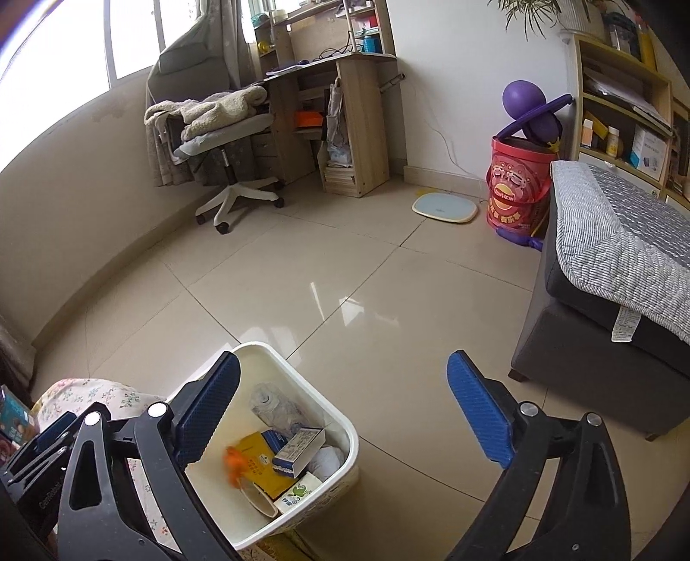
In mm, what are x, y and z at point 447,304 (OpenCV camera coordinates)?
(276, 60, 677)

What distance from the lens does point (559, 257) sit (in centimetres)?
27.2

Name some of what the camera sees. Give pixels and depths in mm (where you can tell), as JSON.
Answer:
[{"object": "dark ottoman", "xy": [604, 380]}, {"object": "orange peel", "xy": [235, 468], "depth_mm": 336}]

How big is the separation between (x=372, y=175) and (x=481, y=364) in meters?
1.053

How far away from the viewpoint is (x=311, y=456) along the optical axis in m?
0.351

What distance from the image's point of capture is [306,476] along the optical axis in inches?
12.60

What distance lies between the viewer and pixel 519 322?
58.5 cm

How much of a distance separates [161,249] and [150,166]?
0.509 meters

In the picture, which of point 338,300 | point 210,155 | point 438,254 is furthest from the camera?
point 210,155

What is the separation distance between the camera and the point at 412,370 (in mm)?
553

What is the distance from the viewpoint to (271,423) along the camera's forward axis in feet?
1.194

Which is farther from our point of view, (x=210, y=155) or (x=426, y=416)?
(x=210, y=155)

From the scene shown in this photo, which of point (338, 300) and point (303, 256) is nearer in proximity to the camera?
point (338, 300)

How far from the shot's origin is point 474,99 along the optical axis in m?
0.837

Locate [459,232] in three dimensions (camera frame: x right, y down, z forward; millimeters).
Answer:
(429, -187, 922)

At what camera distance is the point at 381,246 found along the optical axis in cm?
92.3

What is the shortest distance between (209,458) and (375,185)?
52.27 inches

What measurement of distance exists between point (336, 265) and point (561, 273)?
68.8 centimetres
